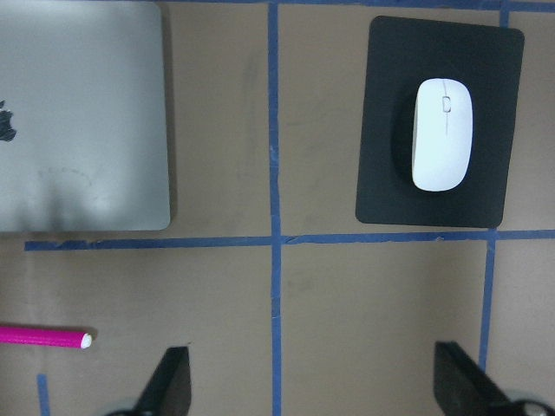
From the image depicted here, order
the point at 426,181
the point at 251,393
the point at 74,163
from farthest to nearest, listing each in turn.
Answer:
the point at 251,393, the point at 426,181, the point at 74,163

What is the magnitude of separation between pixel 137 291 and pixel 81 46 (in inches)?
9.64

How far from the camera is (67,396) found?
16.70 inches

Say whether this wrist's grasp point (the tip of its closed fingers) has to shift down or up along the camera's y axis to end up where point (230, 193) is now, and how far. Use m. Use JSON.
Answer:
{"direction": "up", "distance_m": 0.072}

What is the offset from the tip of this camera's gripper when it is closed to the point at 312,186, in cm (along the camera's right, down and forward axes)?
(2.0, -7.9, 25.7)

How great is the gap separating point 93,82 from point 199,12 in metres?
0.121

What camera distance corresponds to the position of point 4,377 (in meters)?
0.415

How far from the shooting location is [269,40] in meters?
0.392

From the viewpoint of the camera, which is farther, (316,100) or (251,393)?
(251,393)

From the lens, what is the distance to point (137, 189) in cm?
39.5

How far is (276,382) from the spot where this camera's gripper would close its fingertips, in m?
0.316

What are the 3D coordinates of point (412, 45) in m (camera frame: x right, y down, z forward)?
(0.131, -0.162, 0.406)

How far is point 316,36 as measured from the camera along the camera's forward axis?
0.396 meters

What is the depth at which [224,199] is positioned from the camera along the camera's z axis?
0.410m

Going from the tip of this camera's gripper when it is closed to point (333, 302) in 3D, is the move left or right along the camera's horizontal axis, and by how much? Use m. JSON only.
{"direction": "right", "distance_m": 0.044}

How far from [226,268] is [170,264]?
0.058 metres

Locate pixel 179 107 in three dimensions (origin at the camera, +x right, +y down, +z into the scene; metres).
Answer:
(-0.102, -0.096, 0.393)

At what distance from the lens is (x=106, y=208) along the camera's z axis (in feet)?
1.296

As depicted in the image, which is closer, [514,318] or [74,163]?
[74,163]

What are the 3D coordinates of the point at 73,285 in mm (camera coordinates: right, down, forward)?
(-214, 82, 408)

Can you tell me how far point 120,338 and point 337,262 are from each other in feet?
0.796

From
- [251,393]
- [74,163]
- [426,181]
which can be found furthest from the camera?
[251,393]

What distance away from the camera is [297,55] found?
1.300 feet

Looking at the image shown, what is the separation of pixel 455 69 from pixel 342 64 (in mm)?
120

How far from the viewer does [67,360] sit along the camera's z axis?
1.374ft

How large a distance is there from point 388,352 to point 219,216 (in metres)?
0.243

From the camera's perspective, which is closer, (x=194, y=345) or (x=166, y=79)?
(x=166, y=79)
